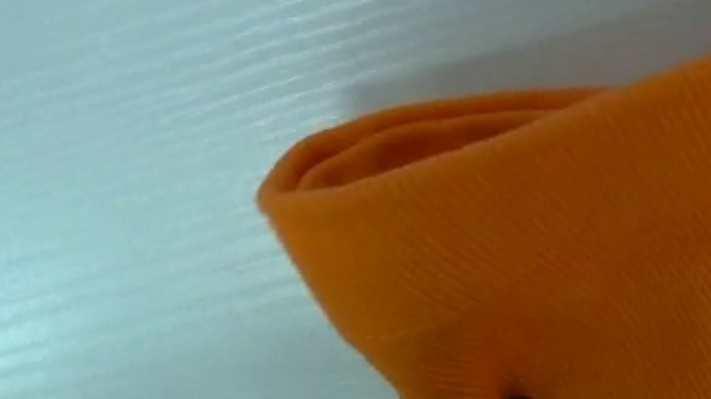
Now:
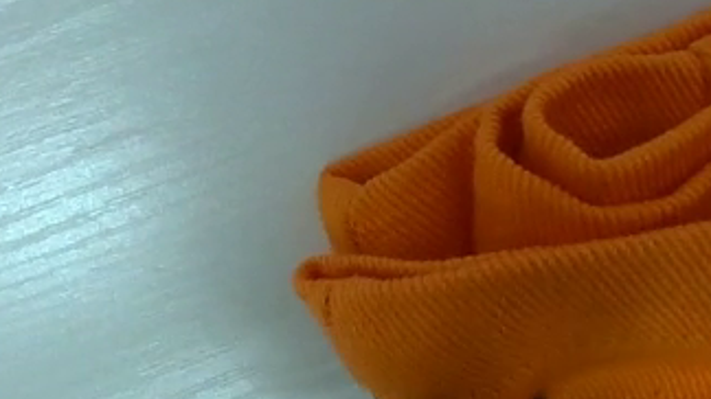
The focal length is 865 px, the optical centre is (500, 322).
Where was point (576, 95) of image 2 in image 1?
moved
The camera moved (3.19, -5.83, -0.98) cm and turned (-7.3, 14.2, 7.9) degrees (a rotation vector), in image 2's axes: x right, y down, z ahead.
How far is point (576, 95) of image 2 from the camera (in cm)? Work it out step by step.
Same point in image 1: it moved, so can't triangulate
Depth ≈ 12.5 cm
